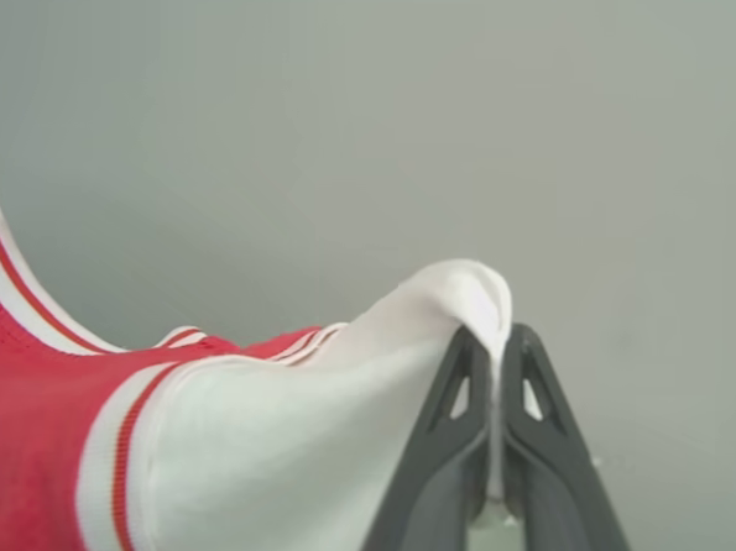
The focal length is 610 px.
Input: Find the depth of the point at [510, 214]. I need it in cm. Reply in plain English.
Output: Along the camera's viewing axis, the point at [510, 214] is 49.7 cm out.
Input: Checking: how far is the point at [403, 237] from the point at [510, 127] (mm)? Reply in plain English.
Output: Between the point at [403, 237] and the point at [510, 127], the distance is 148 mm.
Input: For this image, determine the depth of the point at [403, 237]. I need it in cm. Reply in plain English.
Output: From the viewpoint of this photo, the point at [403, 237] is 55.9 cm away.
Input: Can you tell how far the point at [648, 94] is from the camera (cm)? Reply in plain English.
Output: The point at [648, 94] is at a depth of 39.9 cm.
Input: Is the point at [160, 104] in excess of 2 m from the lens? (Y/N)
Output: N
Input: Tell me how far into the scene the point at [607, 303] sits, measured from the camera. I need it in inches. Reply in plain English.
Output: The point at [607, 303] sits 19.4 in from the camera.
